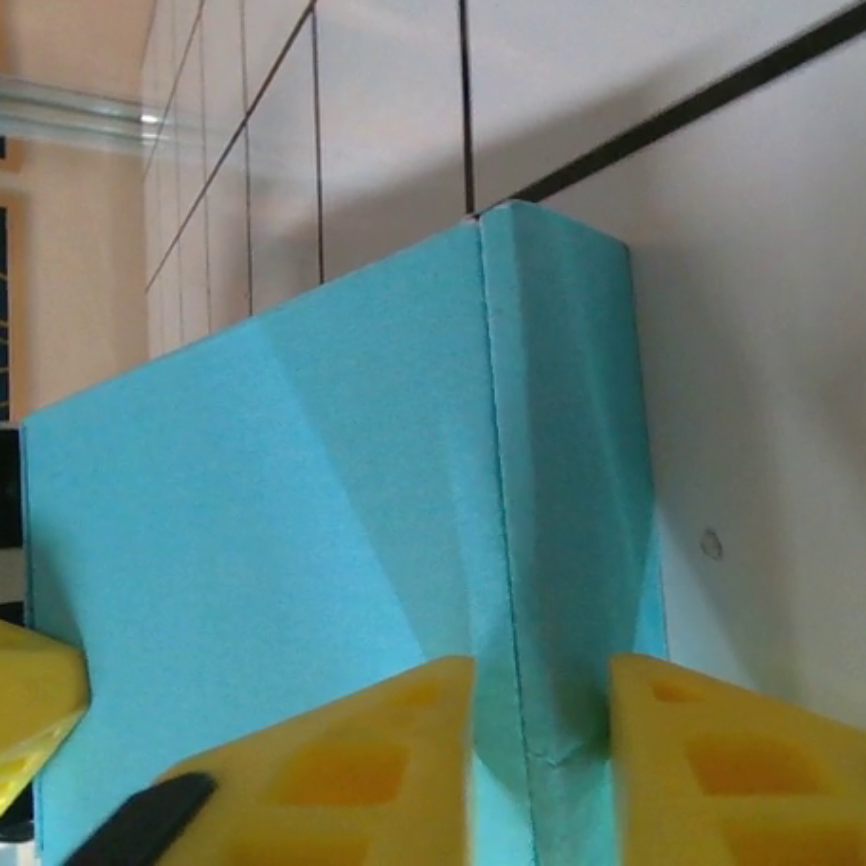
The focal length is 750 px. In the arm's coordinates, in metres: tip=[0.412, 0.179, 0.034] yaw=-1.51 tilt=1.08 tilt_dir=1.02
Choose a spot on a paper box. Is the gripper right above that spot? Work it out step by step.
Paper box: at (264, 563)
Spot straight below the gripper: (544, 695)
Error right in the picture ≈ -0.060 m
Error up in the picture ≈ 0.012 m
Picture right, in the arm's axes = (cos(yaw), sin(yaw)) = (cos(-1.51), sin(-1.51)) = (0.061, -0.998)
Picture up, in the arm's axes = (-sin(yaw), cos(yaw)) = (0.998, 0.061)
Move = error right × picture right + error up × picture up = -0.060 × (0.061, -0.998) + 0.012 × (0.998, 0.061) = (0.008, 0.061) m
Target = tip + move = (0.412, 0.179) + (0.008, 0.061) = (0.420, 0.240) m
Distance to move = √(0.008² + 0.061²) = 0.062 m
Lined up (within 0.02 m)? 0.062 ≥ 0.02, so no
